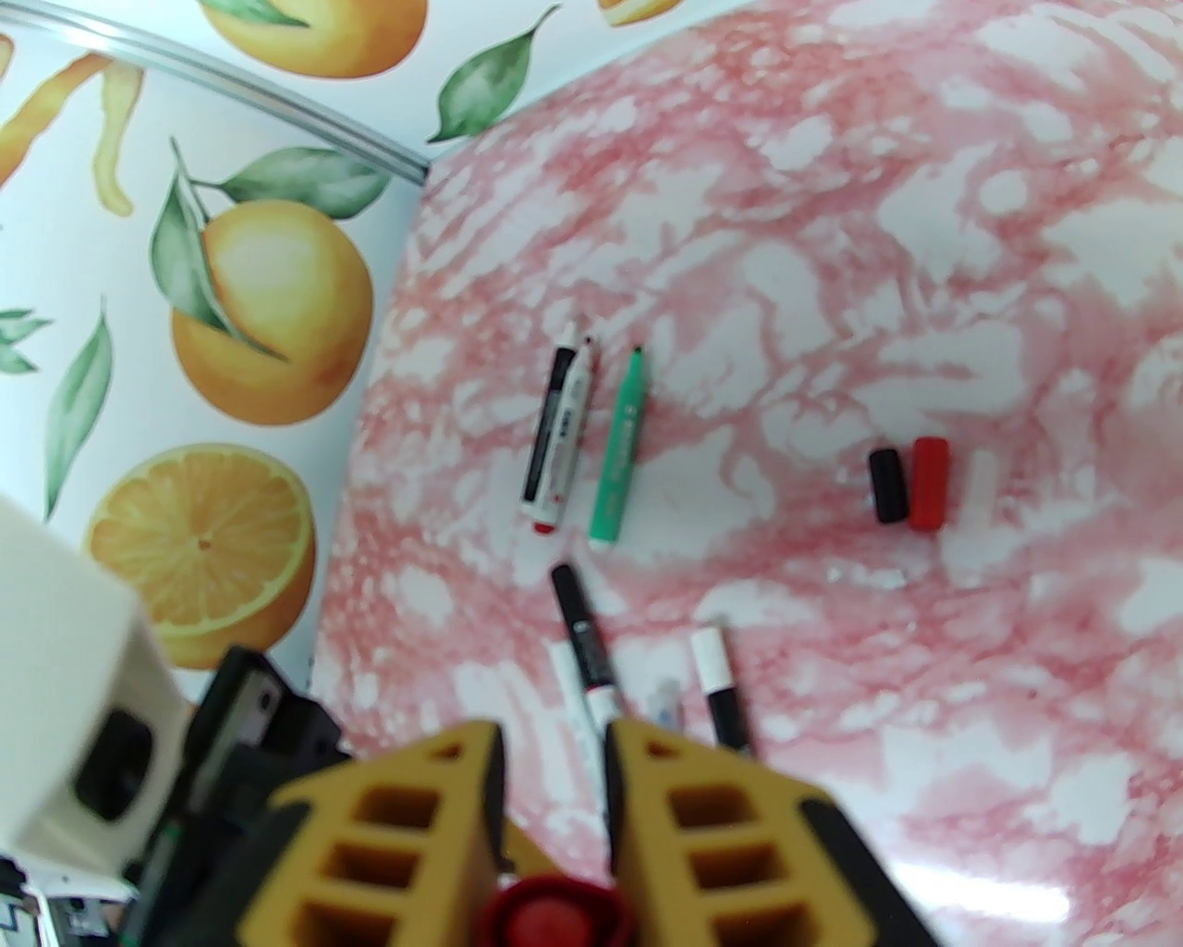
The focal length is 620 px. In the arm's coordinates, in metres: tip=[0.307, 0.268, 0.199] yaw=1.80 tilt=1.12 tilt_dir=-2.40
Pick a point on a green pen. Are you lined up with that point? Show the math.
Green pen: at (623, 452)
Going straight down, the gripper lands at: (569, 752)
Gap right in the image ≈ -0.133 m, ignoring height (the point only appears right of the landing spot because of the viewpoint)
Gap up in the image ≈ 0.148 m
Image right, in the arm's axes = (cos(yaw), sin(yaw)) = (cos(1.80), sin(1.80)) = (-0.227, 0.974)
Image up, in the arm's axes = (-sin(yaw), cos(yaw)) = (-0.974, -0.227)
Move = gap right × image right + gap up × image up = -0.133 × (-0.227, 0.974) + 0.148 × (-0.974, -0.227) = (-0.114, -0.163) m
New position = tip + move = (0.307, 0.268) + (-0.114, -0.163) = (0.193, 0.105) m
Length of the move = √((-0.114)² + (-0.163)²) = 0.199 m
Lined up (within 0.02 m)? 0.199 ≥ 0.02, so no
